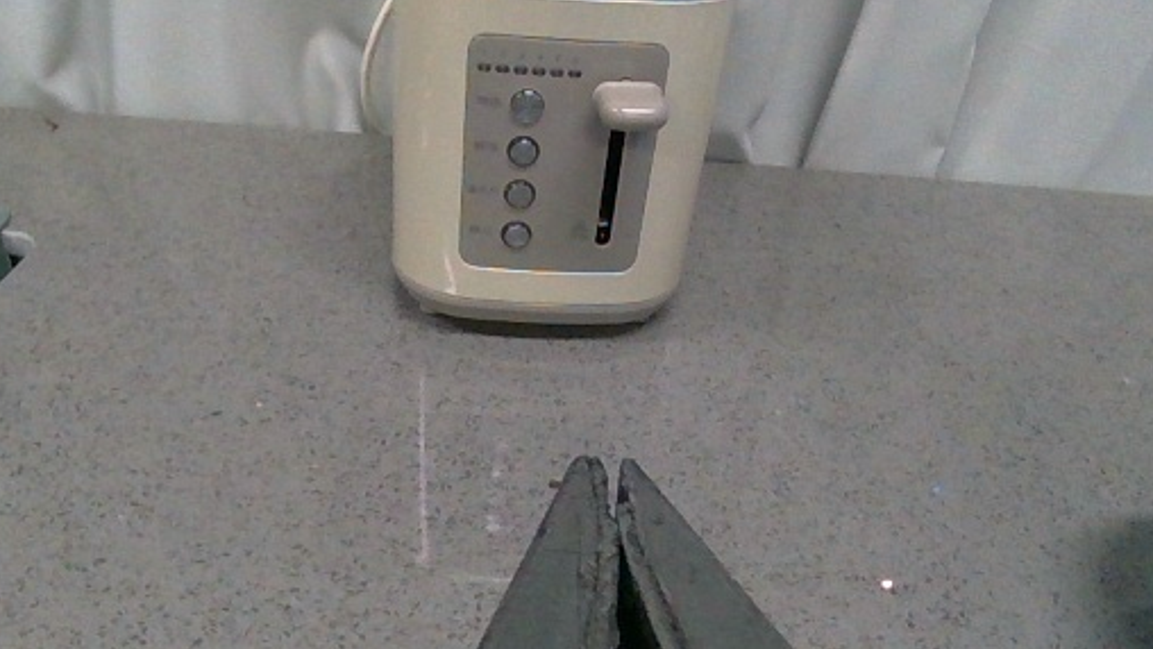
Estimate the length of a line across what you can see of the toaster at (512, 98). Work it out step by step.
Actual span ~ 14.4 cm
Opposite edges: (394, 91), (711, 112)
Span in pixels = sqrt((711 - 394)**2 + (112 - 91)**2) = 318 px
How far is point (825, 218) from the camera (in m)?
0.63
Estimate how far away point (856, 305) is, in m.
0.53
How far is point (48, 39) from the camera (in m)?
0.66
